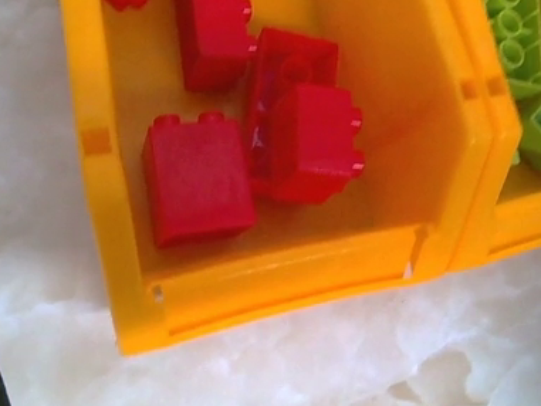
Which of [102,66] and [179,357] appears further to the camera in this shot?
[179,357]

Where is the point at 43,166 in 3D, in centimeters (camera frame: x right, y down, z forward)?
(-8.6, -1.4, 21.1)

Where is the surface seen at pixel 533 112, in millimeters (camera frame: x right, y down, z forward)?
(119, -41, 250)

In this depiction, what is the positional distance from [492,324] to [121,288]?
6.65 inches

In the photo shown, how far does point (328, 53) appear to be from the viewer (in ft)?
0.743

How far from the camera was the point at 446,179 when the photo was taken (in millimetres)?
185

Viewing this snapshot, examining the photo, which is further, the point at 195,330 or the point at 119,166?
the point at 195,330

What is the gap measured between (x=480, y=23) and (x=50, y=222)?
6.56 inches

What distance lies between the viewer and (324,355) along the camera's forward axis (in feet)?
0.737

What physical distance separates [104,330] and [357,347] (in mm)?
100

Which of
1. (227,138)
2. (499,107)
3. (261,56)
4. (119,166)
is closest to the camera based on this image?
(119,166)

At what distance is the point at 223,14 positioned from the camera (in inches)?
8.15

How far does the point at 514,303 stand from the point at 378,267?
0.308ft

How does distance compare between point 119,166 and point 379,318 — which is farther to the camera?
point 379,318

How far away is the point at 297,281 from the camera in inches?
7.41

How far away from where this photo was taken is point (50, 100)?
0.217m

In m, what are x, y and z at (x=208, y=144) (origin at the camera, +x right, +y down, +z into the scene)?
(-0.022, -0.020, 0.193)

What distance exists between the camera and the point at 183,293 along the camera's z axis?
0.567 ft

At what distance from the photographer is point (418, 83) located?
0.192m

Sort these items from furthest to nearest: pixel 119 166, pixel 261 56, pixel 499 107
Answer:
pixel 261 56
pixel 499 107
pixel 119 166

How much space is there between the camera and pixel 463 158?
0.579 feet

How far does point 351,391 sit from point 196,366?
0.063 m

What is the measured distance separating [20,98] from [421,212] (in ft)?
0.517
